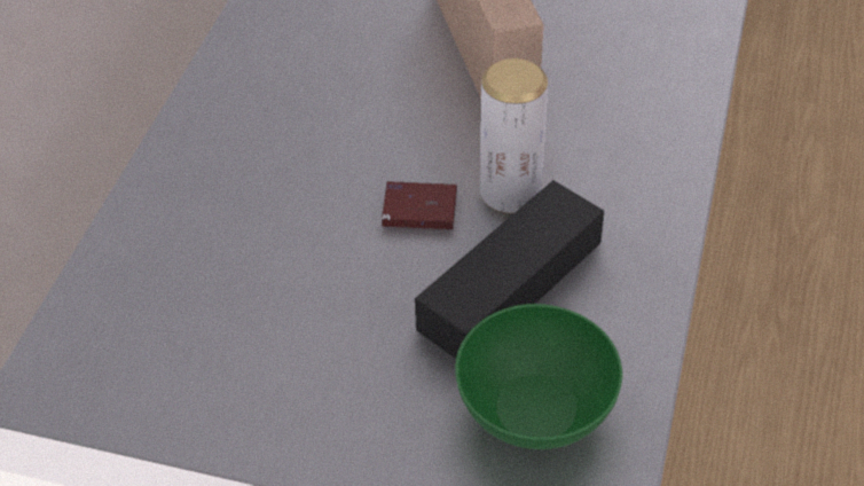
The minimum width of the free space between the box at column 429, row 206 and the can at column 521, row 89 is 2.0 centimetres.
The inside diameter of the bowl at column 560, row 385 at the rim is 11.7 centimetres.
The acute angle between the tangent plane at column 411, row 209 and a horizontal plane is 0 deg.
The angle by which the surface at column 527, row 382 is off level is 0 deg.
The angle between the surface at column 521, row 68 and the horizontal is 0 deg.
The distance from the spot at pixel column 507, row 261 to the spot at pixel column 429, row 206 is 11.3 centimetres.
